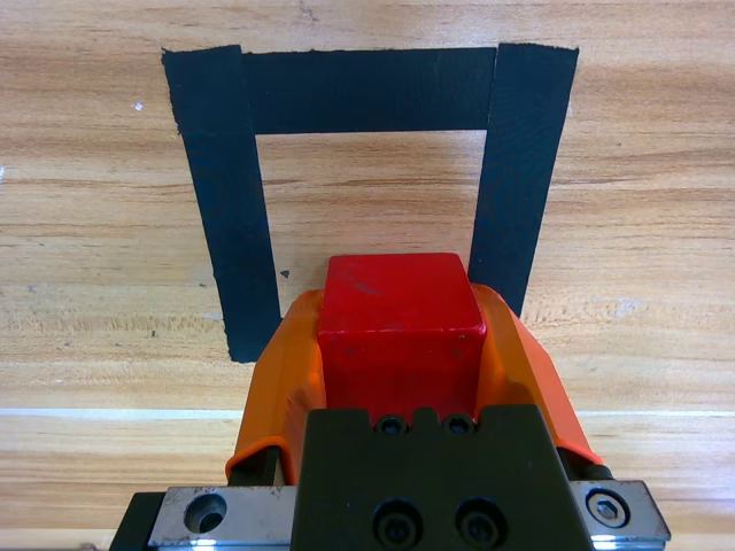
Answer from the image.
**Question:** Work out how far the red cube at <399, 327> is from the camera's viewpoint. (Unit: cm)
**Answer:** 11.3 cm.

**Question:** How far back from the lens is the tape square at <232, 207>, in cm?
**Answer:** 13.3 cm.

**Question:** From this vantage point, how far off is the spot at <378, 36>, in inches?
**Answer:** 4.3 in.

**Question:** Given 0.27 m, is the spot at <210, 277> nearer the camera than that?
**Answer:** Yes.

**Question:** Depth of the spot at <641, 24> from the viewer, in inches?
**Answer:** 4.2 in.

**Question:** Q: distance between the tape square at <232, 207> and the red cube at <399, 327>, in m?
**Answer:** 0.061 m.

